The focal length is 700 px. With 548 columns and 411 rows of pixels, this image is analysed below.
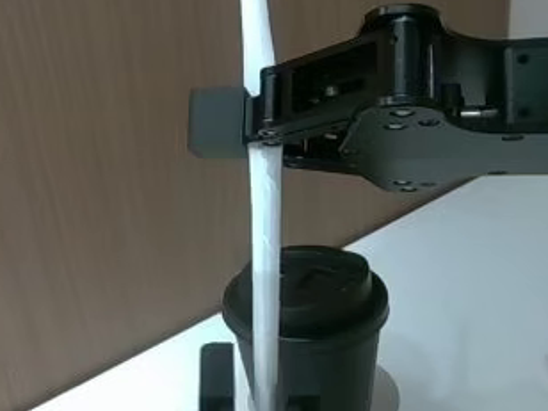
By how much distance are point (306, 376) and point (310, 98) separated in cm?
21.4

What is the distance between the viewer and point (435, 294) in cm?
56.1

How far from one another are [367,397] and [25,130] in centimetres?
25.5

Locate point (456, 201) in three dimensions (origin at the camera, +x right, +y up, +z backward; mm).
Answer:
(181, 3, -714)

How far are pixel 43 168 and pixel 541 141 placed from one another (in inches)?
12.79

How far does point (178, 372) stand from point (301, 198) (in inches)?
7.33

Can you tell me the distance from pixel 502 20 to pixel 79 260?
0.497m

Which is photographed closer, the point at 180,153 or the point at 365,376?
the point at 365,376

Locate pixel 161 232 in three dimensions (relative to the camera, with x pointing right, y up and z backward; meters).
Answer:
(-0.082, -0.020, -0.504)

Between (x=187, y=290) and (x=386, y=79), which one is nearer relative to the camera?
(x=386, y=79)

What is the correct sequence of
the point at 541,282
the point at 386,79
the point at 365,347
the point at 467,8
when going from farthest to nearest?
the point at 467,8, the point at 541,282, the point at 365,347, the point at 386,79

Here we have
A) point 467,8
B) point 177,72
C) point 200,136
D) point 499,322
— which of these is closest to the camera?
point 200,136

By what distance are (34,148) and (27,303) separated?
0.336ft

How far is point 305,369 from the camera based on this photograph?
0.361 m

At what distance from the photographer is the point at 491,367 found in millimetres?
471

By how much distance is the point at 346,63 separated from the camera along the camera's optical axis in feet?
0.569

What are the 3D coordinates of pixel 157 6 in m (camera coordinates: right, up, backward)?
(-0.076, 0.129, -0.453)

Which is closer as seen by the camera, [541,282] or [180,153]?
[180,153]

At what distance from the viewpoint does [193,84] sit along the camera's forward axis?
0.490 meters

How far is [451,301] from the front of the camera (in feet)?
1.798

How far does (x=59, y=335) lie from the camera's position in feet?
1.538

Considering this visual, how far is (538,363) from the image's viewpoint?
0.471 metres

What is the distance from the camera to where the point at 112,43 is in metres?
0.439
